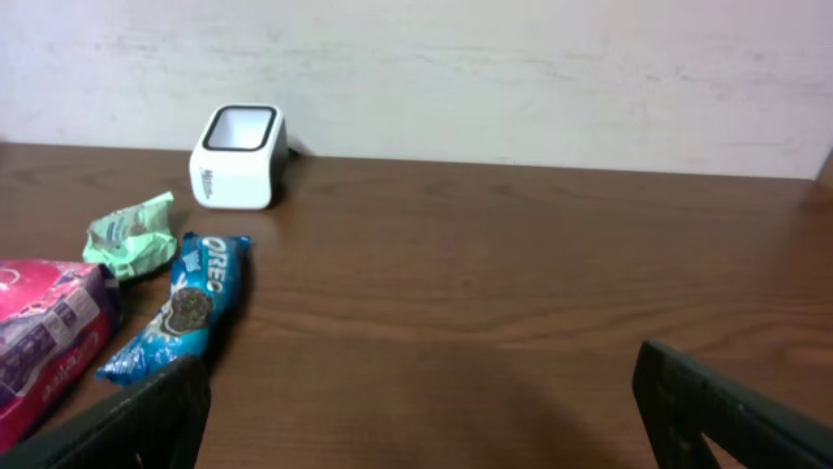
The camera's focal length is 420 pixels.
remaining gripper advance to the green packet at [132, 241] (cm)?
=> Roughly 24.6 centimetres.
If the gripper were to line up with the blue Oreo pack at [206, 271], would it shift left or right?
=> Left!
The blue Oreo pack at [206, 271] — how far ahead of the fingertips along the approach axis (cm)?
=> 19.9 centimetres forward.
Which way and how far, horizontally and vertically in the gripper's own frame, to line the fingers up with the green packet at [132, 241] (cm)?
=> 23.9 centimetres left; 8.3 centimetres down.
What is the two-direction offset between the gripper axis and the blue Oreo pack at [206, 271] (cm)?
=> 15.4 centimetres left; 8.4 centimetres down.
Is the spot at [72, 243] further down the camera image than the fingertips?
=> No.
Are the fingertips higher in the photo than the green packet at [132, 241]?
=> No.
